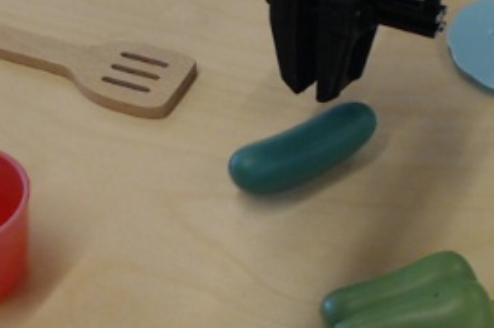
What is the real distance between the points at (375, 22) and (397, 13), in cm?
1.1
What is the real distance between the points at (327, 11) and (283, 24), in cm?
2.3
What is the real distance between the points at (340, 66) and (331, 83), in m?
0.01
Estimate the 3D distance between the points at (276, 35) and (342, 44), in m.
0.03
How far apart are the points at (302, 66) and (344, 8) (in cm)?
4.4
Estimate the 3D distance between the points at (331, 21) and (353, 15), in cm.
1.0
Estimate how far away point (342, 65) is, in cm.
44.8
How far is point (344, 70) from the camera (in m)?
0.45
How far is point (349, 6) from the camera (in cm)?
43.0
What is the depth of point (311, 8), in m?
0.46
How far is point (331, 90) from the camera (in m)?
0.46
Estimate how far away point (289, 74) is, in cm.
46.7
